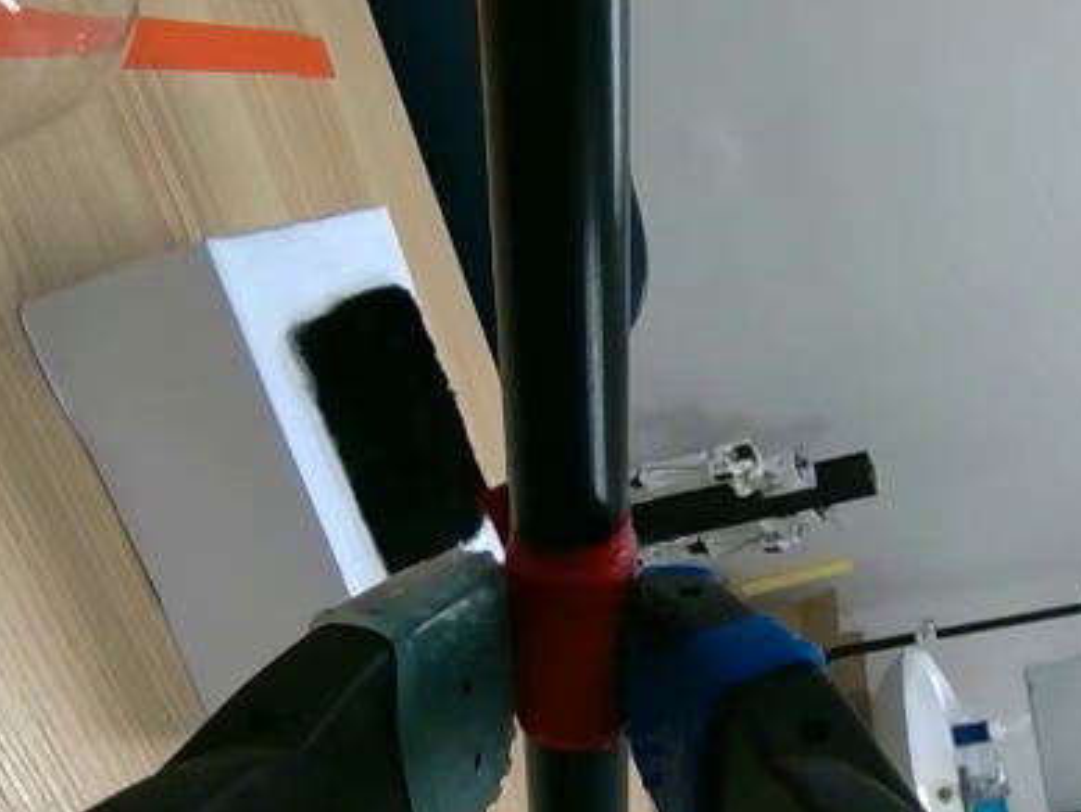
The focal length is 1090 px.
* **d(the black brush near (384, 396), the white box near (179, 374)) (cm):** 7
